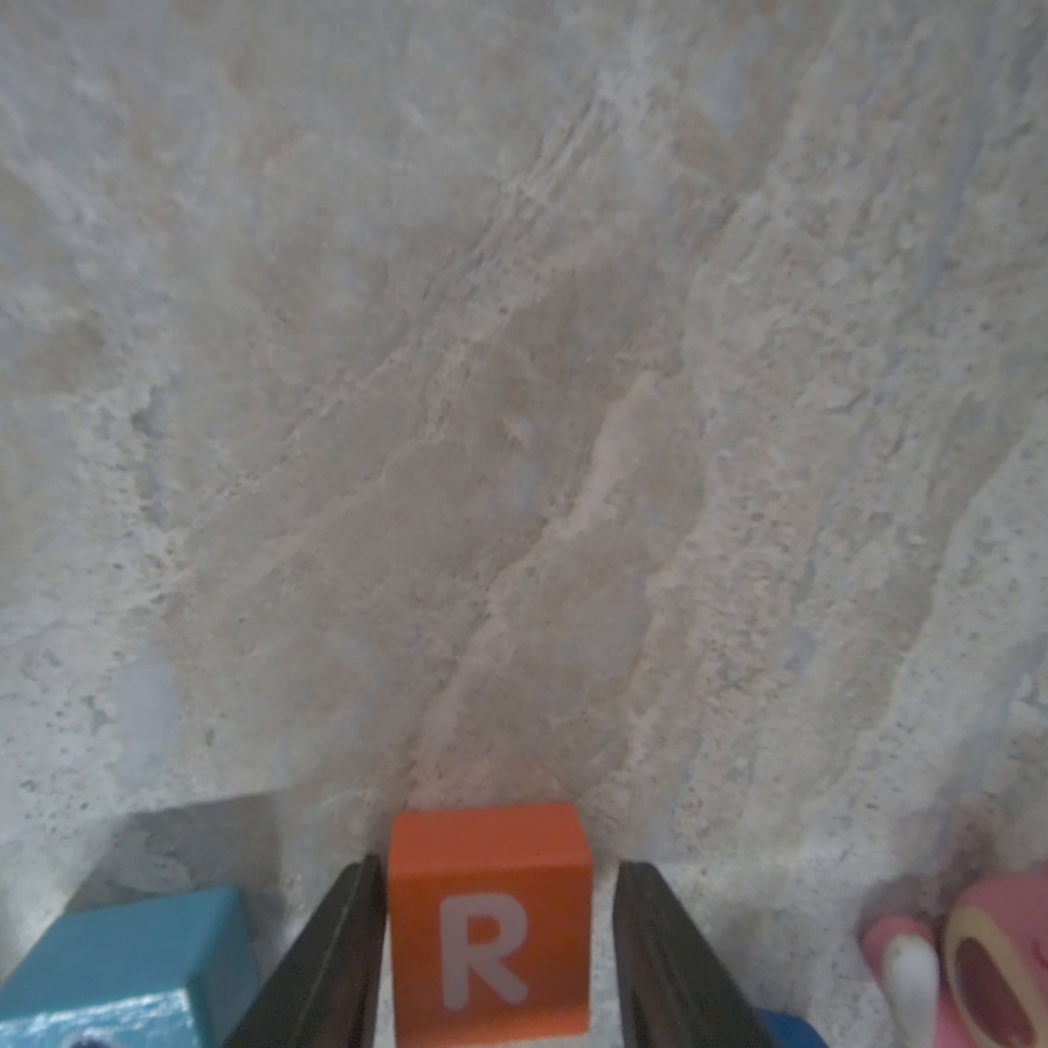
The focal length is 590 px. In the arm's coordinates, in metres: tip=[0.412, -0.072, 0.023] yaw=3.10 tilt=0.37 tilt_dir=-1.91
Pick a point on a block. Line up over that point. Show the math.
Block: at (490, 871)
Spot straight below the gripper: (500, 891)
Offset right in the image ≈ -0.002 m
Offset up in the image ≈ 0.009 m
Image right, in the arm's axes = (cos(yaw), sin(yaw)) = (cos(3.10), sin(3.10)) = (-0.999, 0.042)
Image up, in the arm's axes = (-sin(yaw), cos(yaw)) = (-0.042, -0.999)
Move = offset right × image right + offset up × image up = -0.002 × (-0.999, 0.042) + 0.009 × (-0.042, -0.999) = (0.002, -0.009) m
New position = tip + move = (0.412, -0.072) + (0.002, -0.009) = (0.414, -0.081) m
Distance to move = √(0.002² + (-0.009)²) = 0.009 m
Already lined up (within 0.02 m)? 0.009 < 0.02, so yes
